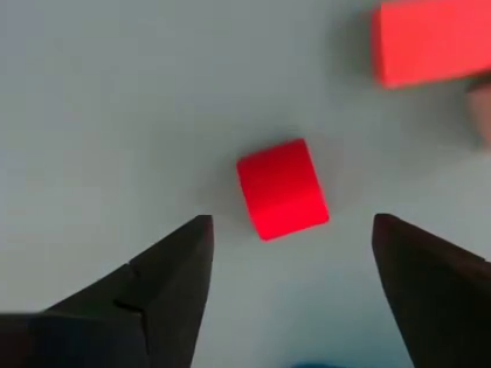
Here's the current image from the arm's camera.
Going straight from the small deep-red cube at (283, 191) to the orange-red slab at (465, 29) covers 8.9 cm.
